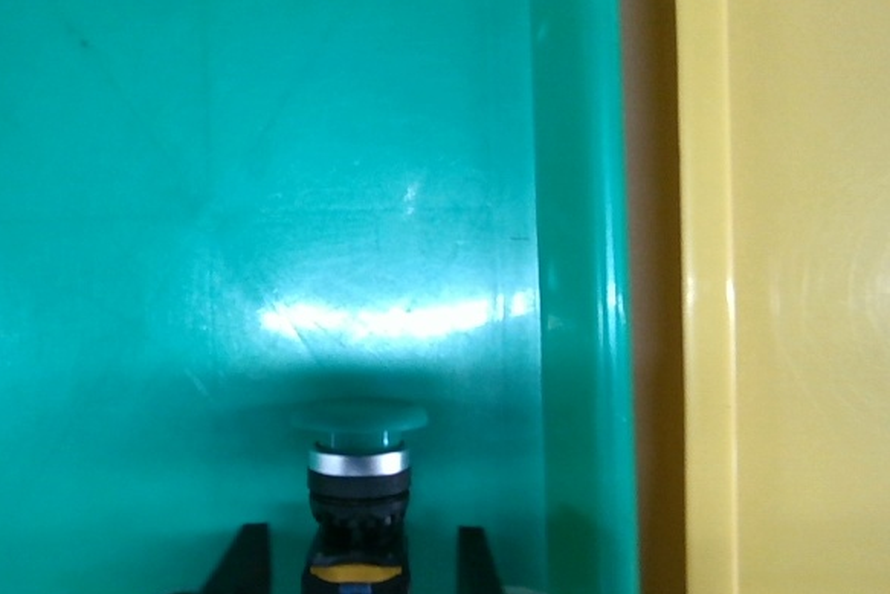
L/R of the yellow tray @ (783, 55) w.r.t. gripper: Right.
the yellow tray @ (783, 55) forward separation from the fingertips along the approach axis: 44 mm.
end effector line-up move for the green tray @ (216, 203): 50 mm left, then 101 mm up.
